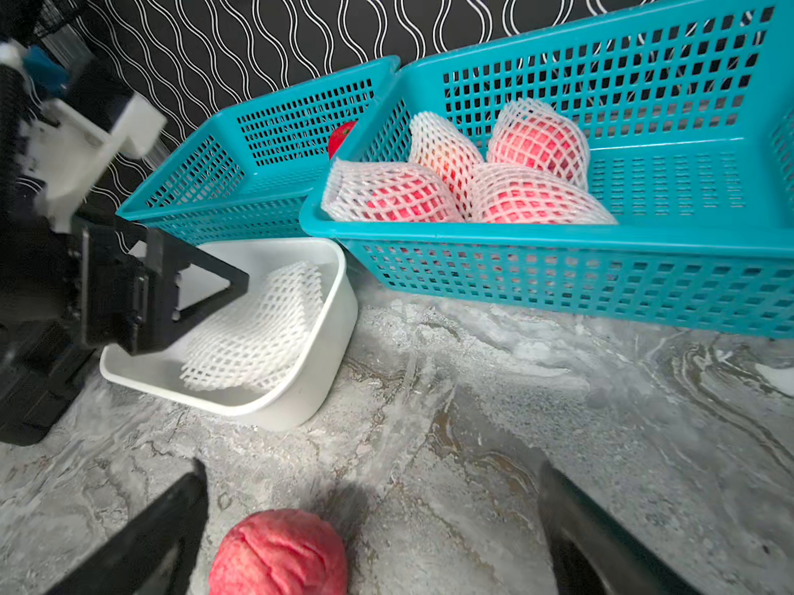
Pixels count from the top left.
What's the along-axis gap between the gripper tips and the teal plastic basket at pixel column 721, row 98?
about 0.272 m

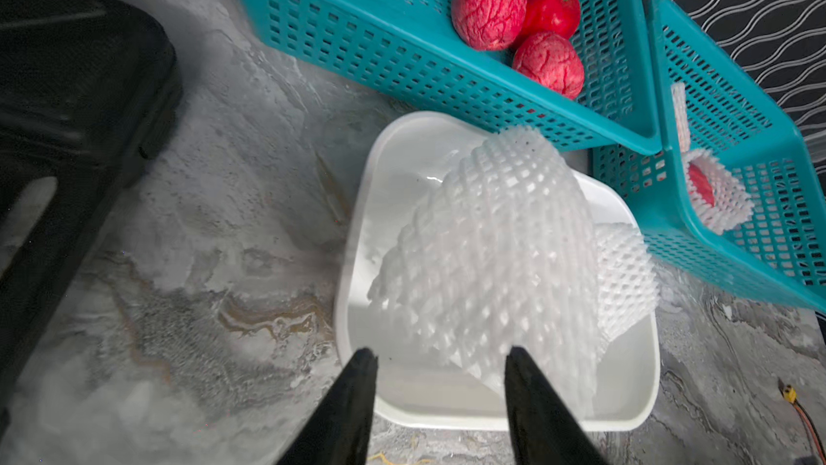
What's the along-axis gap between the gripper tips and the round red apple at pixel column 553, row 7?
about 0.298 m

